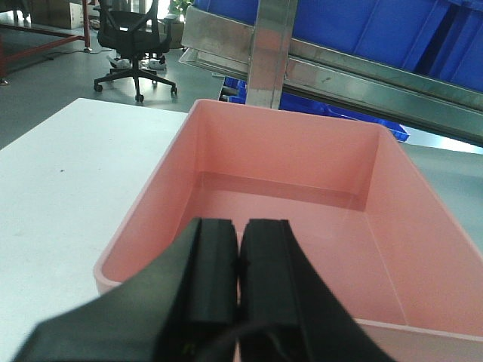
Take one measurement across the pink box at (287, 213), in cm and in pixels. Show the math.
Actual size ~ 24.5 cm
Endpoints: (140, 193), (469, 238)
Size in the image = sqrt((469 - 140)**2 + (238 - 193)**2) = 332 px
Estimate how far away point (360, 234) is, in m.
0.429
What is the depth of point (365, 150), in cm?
46.8
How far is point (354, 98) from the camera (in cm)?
72.4
